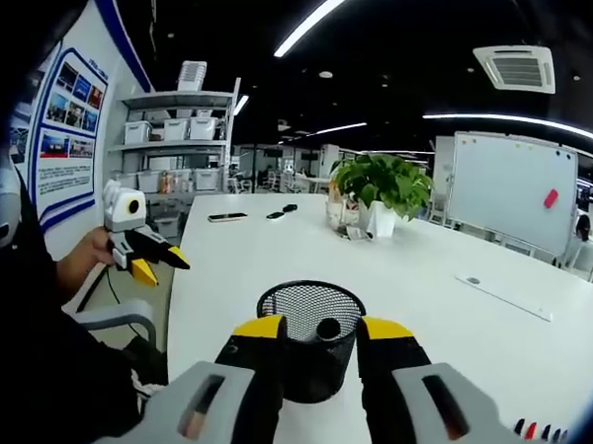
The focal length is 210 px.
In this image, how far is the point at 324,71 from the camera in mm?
2723

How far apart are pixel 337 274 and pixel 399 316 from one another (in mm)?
168

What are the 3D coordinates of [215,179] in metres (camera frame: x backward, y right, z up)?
(-2.291, -0.953, 0.503)

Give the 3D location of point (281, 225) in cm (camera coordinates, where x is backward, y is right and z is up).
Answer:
(-78.6, -5.8, -1.3)

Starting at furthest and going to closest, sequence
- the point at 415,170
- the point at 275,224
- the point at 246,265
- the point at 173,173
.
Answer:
1. the point at 173,173
2. the point at 275,224
3. the point at 415,170
4. the point at 246,265

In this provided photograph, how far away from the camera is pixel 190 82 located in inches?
71.48

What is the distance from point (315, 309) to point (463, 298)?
33.7cm

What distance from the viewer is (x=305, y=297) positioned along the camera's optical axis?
197 millimetres

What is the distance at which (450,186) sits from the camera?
107.6cm

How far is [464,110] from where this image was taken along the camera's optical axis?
8.070 feet

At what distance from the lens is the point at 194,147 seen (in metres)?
2.189

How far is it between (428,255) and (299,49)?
3027 mm

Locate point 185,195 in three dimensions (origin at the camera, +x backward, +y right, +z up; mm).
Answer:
(-2067, -1239, 290)

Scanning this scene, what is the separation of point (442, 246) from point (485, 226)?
2.097 ft

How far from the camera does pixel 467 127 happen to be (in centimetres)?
313.8

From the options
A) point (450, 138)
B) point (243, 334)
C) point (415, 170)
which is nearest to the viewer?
point (243, 334)

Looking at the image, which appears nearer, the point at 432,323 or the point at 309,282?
the point at 309,282

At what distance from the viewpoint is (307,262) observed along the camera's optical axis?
0.474 m

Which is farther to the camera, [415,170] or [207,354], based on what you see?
[415,170]

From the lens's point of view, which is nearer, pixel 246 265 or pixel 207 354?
pixel 207 354

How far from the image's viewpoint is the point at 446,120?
327.2 cm

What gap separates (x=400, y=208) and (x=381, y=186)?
0.101 metres

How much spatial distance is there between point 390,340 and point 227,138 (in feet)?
7.237
